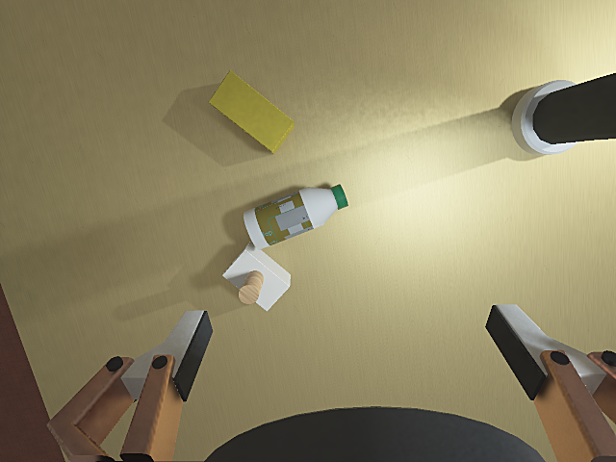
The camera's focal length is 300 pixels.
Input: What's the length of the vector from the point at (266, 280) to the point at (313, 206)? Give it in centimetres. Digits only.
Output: 11
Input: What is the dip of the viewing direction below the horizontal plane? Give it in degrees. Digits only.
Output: 79
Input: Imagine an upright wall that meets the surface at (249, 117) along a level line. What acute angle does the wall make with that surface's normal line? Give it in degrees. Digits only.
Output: 0
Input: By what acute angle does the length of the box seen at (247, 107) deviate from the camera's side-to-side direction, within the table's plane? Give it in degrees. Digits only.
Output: 38
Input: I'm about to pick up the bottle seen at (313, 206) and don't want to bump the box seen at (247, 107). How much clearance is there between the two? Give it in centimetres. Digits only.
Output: 5
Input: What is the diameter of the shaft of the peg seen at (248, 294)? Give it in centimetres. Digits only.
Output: 2
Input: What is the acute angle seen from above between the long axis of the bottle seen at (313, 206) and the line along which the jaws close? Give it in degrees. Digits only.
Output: 19
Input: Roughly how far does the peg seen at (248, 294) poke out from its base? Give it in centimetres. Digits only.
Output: 5
